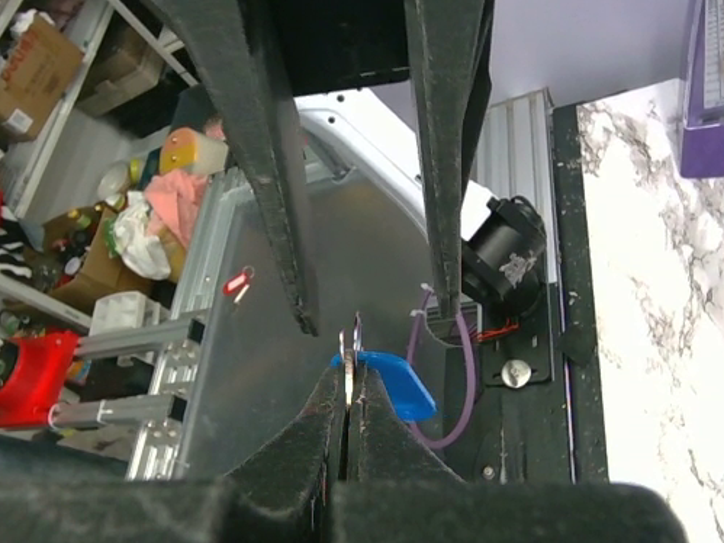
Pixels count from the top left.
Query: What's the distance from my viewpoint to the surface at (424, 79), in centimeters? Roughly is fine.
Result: 12 cm
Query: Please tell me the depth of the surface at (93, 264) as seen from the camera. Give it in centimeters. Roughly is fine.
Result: 199 cm
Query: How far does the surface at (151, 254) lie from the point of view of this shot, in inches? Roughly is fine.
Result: 78 in
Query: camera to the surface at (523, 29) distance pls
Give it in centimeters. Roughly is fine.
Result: 67 cm
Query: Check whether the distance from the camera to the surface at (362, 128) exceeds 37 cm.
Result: Yep
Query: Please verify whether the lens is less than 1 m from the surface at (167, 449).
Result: Yep
